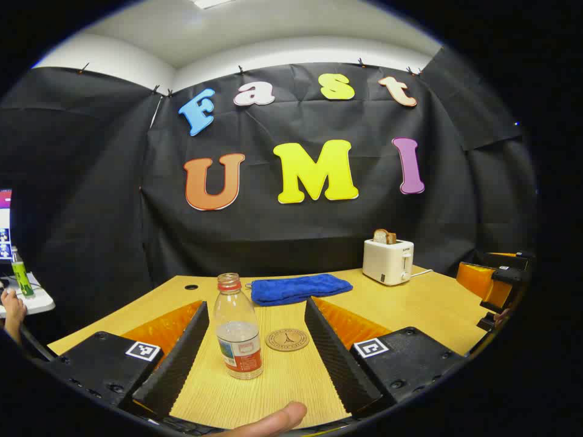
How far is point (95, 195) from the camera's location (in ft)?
1.53

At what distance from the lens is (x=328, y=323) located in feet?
0.35

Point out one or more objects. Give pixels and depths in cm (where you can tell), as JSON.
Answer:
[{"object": "folded blue towel", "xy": [300, 288], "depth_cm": 55.2}, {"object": "clear water bottle", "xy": [238, 328]}, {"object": "green bottle", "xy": [20, 276]}, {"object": "white toaster", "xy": [387, 261], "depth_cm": 58.5}, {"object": "round brown coaster", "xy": [288, 340], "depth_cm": 32.2}, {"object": "wooden table", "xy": [435, 304]}]

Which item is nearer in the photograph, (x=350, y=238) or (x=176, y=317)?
(x=176, y=317)

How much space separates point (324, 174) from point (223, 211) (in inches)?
18.00

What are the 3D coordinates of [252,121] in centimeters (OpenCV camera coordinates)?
(-17.0, -53.3, 80.8)

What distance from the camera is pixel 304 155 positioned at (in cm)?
78.7

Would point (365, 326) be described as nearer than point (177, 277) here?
Yes

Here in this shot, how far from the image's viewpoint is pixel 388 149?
75.9 cm

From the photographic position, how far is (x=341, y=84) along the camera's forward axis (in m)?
0.79

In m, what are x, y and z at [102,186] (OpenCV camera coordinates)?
(-0.773, -0.164, 0.500)

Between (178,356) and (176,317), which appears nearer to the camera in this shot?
(178,356)

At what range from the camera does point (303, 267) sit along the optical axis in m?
0.79

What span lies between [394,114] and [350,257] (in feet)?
2.75

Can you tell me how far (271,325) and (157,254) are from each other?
2.215 feet

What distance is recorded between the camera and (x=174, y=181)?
756 mm

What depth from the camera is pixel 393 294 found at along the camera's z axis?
514 mm

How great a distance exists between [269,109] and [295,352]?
1045 millimetres
